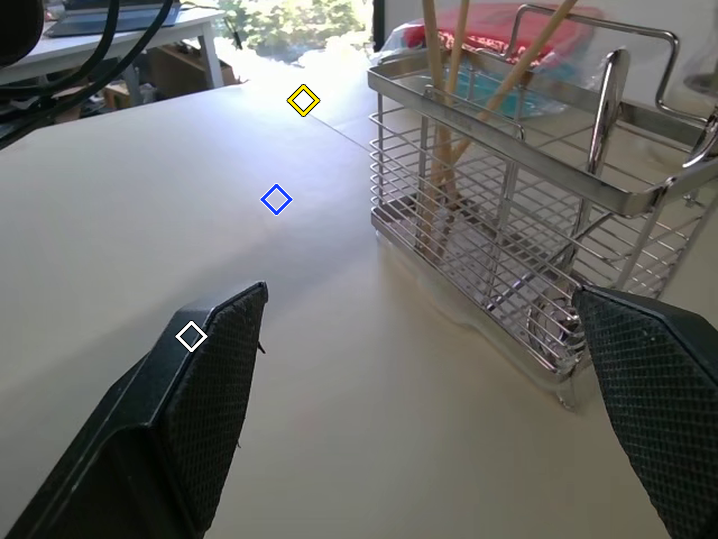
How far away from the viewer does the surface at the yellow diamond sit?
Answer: Maybe 66.9 cm.
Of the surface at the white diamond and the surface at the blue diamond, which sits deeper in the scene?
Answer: The surface at the blue diamond.
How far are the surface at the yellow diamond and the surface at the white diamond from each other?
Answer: 65.7 cm or so.
